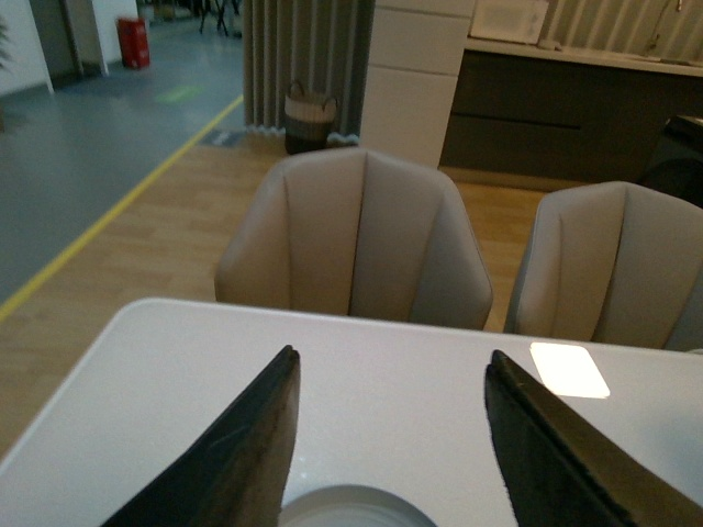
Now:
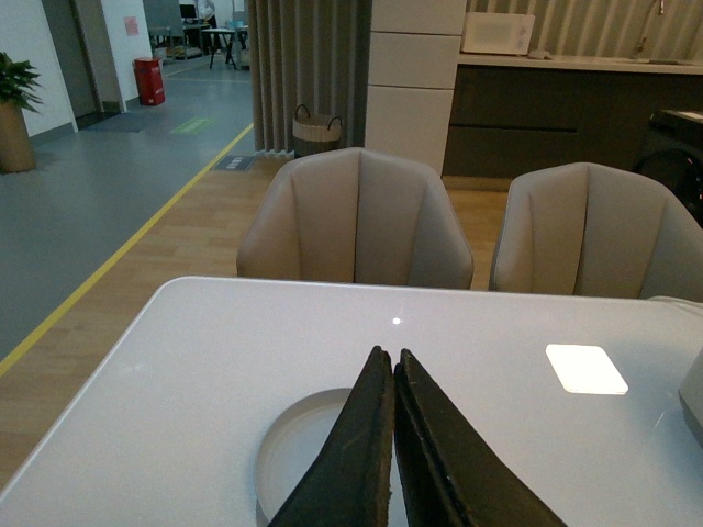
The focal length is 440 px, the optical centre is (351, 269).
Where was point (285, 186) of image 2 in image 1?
[276, 189]
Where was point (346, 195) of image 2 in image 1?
[348, 204]
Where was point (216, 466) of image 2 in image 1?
out of view
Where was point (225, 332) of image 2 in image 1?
[196, 379]
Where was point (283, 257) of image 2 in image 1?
[271, 274]
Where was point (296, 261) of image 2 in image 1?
[284, 278]
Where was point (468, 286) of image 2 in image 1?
[484, 319]
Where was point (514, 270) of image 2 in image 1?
[539, 308]
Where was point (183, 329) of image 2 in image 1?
[144, 374]
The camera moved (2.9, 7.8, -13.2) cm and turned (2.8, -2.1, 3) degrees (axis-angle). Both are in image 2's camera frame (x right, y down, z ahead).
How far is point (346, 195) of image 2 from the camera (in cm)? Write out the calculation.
Same point in image 1: (348, 204)
Lens distortion: small
Without the rotation = (348, 204) rotated by (-2.8, 2.1, -3) degrees = (361, 226)
Parallax in y = 226 - 195 = 31 px
Pixels from centre = 226 - 269 = -43 px
Depth = (focal length * move down - pixels from centre * move ahead) / parallax = (440 * 7.8 - (-43) * (-13.2)) / 31 = (3432 - 567.6) / 31 = 2864.4 / 31 = 92.4 cm
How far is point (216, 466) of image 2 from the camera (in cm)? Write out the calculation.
Same point in image 1: out of view, so can't triangulate
Depth by eye: about 47.2 cm
